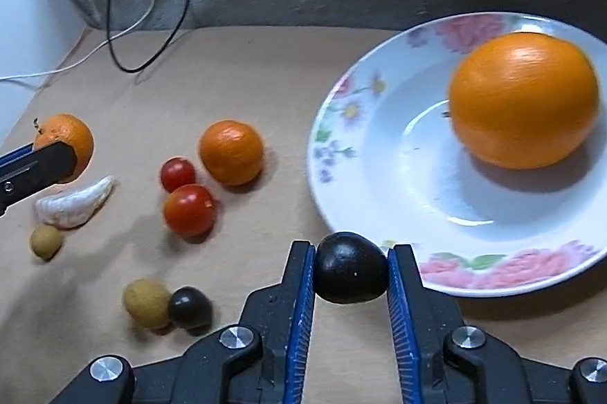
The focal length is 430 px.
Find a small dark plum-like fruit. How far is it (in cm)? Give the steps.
Pixel: (349, 268)
Endpoints: (351, 232), (351, 303)
Span in pixels = 303 - 232 = 71 px
Real span: about 2.0 cm
Distance from the camera = focal length * real span / span in pixels = 430 * 2.0 / 71 = 12.1 cm
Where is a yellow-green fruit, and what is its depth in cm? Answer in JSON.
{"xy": [145, 297], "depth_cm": 19.8}
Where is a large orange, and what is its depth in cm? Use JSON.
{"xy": [522, 97], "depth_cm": 17.0}
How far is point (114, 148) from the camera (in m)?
0.33
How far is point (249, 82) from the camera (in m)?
0.33
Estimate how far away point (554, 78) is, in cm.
16.4
